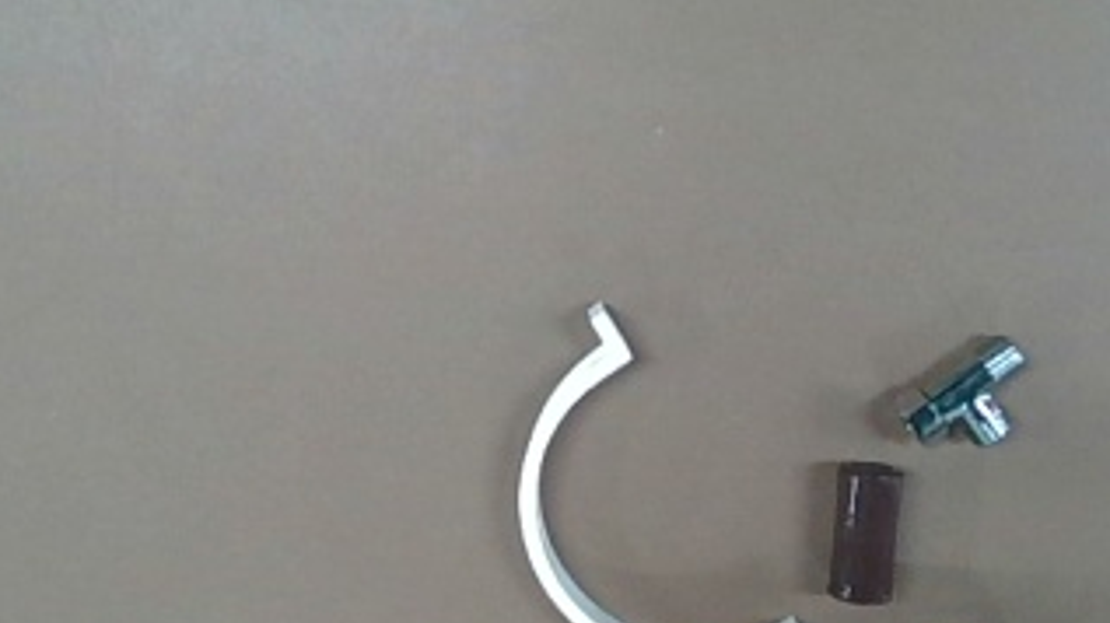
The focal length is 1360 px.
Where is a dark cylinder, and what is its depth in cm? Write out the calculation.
Location: (866, 502)
Opposite edges: (859, 604), (870, 464)
Size in pixels = sqrt((870 - 859)^2 + (604 - 464)^2) = 140 px
Physical size ≈ 6.4 cm
Distance = focal length * physical size / size in pixels = 1360 * 6.4 / 140 = 62.2 cm
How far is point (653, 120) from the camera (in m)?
0.610
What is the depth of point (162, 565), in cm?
66.3
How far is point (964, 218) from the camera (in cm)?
60.7
